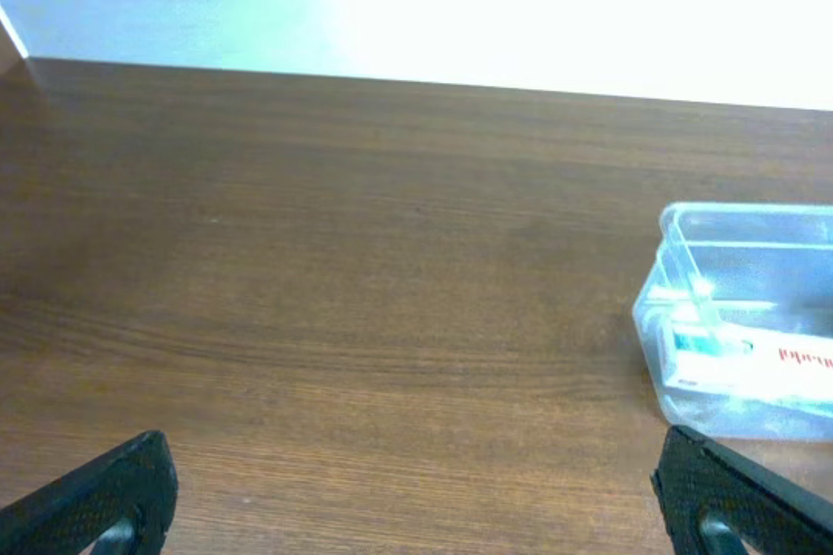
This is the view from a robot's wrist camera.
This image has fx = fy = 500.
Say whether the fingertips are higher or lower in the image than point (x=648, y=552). The fingertips are higher in the image.
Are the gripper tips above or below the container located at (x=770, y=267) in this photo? In the photo, the gripper tips are below the container located at (x=770, y=267).
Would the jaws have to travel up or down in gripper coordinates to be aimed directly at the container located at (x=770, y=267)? Move down.
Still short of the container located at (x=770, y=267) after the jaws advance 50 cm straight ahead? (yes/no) No
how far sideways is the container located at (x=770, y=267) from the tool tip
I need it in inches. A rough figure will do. Probably 10 in right.
